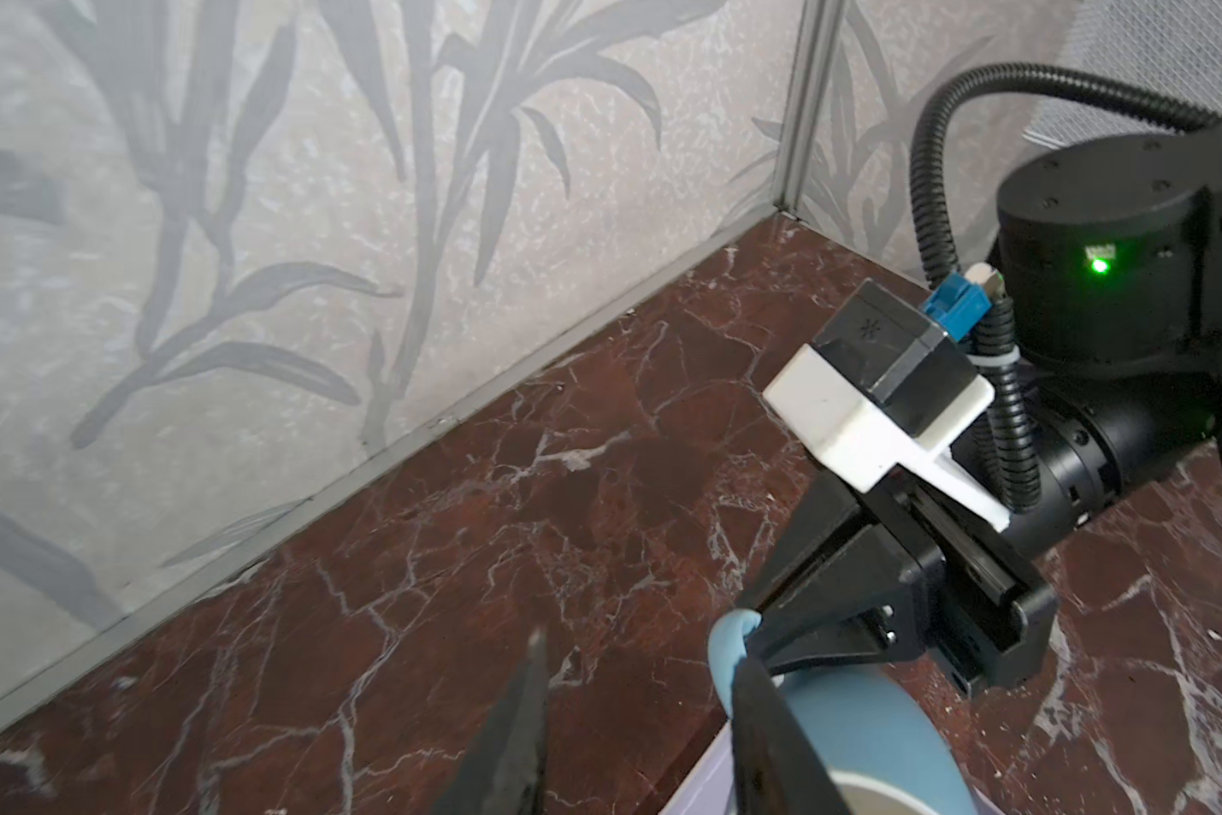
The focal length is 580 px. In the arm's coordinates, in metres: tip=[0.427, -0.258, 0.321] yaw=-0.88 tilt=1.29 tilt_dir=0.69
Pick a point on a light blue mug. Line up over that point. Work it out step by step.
Light blue mug: at (880, 747)
Spot straight below the gripper: below the picture
Gap right in the picture ≈ 0.071 m
Gap up in the picture ≈ 0.017 m
Picture right, in the arm's axes = (cos(yaw), sin(yaw)) = (cos(-0.88), sin(-0.88)) = (0.637, -0.771)
Picture up, in the arm's axes = (-sin(yaw), cos(yaw)) = (0.771, 0.637)
Move = gap right × picture right + gap up × picture up = 0.071 × (0.637, -0.771) + 0.017 × (0.771, 0.637) = (0.058, -0.044) m
New position = tip + move = (0.427, -0.258) + (0.058, -0.044) = (0.485, -0.302) m
Length of the move = √(0.058² + (-0.044)²) = 0.073 m
Lined up before the move (within 0.02 m)? 0.073 ≥ 0.02, so no
